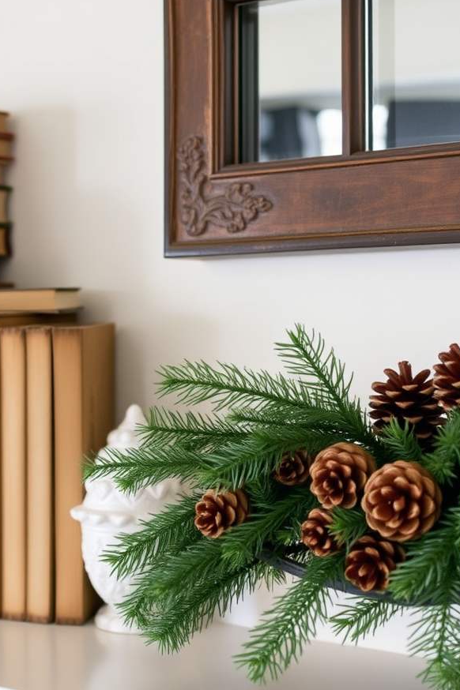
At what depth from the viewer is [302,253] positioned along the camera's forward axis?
785 mm

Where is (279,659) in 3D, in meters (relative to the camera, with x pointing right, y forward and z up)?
(0.03, 0.70, -0.20)

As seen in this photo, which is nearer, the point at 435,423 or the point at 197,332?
the point at 435,423

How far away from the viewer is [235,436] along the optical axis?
25.7 inches

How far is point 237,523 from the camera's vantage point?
61cm

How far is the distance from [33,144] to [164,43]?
17cm

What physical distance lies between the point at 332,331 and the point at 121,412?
0.21 m

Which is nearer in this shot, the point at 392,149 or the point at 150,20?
the point at 392,149

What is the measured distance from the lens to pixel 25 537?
82 centimetres

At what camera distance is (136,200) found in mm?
900

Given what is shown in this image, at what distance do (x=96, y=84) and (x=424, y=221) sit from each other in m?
0.34

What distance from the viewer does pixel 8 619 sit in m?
0.82

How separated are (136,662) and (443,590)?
27 centimetres

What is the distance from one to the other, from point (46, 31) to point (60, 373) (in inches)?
13.1

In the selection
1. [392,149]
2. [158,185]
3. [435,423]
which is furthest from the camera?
[158,185]

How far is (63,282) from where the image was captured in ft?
3.11

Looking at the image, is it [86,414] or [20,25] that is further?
[20,25]

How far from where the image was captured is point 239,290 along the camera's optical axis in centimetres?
84

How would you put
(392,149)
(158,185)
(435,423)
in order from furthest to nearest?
(158,185), (392,149), (435,423)

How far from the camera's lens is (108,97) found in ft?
3.00

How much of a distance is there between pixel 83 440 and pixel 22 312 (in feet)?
0.38

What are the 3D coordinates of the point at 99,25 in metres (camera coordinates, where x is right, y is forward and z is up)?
(-0.11, 0.92, 0.27)

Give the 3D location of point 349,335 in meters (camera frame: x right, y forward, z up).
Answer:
(0.09, 0.79, 0.01)
